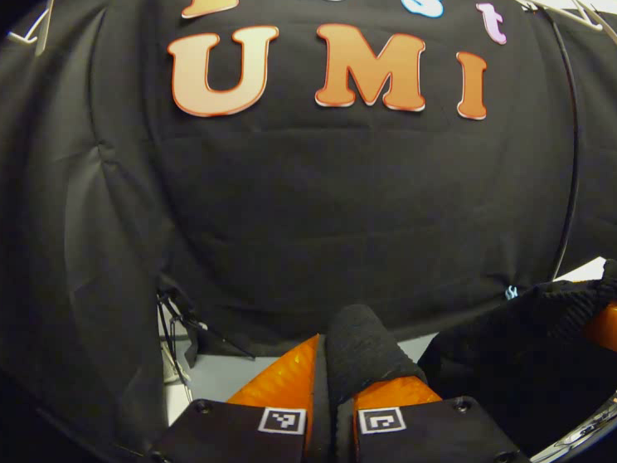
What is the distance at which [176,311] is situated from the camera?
0.93m

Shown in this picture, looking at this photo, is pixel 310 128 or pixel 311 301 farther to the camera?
pixel 311 301

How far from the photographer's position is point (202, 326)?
3.186 feet

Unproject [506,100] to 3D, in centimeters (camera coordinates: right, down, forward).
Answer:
(71.1, -53.1, 64.8)

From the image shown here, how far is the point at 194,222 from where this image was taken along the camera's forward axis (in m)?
0.81

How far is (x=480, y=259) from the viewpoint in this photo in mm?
950

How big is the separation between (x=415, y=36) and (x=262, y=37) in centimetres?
48.7

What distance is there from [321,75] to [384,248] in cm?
66.8

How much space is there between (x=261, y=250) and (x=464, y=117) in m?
0.85

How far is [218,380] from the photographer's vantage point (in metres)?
0.98

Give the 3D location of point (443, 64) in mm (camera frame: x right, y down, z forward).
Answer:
(428, -614, 615)

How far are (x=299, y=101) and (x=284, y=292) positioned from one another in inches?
28.70

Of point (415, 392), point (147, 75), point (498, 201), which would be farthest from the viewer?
point (498, 201)

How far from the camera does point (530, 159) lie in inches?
29.13

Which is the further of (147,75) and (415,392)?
(147,75)

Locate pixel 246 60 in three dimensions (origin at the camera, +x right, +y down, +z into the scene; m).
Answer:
(-0.190, -0.539, 0.590)

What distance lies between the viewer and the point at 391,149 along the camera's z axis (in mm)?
740

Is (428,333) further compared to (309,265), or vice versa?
(428,333)

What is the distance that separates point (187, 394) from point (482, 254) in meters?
1.46

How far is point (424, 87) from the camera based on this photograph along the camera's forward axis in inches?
25.75

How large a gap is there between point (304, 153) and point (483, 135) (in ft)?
2.08

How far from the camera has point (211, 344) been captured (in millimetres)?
1097

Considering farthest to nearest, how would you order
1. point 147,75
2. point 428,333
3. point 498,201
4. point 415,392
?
1. point 428,333
2. point 498,201
3. point 147,75
4. point 415,392
